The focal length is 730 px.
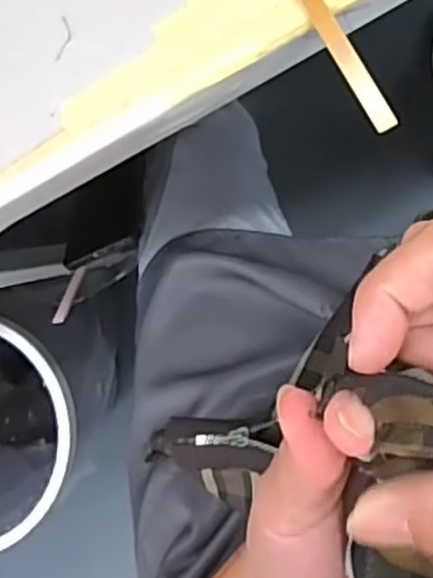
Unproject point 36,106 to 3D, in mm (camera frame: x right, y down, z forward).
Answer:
(-83, -85, 333)

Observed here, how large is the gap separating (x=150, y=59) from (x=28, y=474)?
0.80m

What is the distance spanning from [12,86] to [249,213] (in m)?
0.30

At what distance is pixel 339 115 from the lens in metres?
1.00

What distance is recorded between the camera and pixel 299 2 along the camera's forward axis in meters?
0.30

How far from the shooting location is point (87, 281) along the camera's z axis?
65.0 cm

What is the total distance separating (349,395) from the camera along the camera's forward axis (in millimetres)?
182

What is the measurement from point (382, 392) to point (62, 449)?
28.18 inches

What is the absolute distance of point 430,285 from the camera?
18.0cm

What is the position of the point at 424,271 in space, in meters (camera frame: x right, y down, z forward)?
(0.051, -0.005, 0.179)

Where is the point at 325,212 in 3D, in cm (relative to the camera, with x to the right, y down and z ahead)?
(15.9, -11.3, 105.1)

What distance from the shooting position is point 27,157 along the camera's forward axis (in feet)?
1.11

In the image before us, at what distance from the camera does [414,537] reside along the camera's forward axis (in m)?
0.18

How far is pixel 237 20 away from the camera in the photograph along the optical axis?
1.020ft

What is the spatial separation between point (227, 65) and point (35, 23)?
0.09 meters

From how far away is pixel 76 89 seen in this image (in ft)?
1.08
